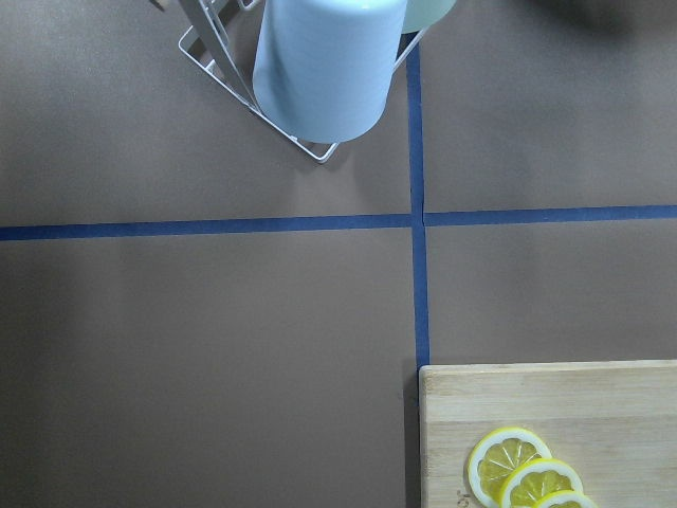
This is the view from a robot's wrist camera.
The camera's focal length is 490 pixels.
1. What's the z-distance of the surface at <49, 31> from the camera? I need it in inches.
14.3 in
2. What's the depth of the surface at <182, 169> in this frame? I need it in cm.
36.1 cm
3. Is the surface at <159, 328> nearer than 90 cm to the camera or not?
yes
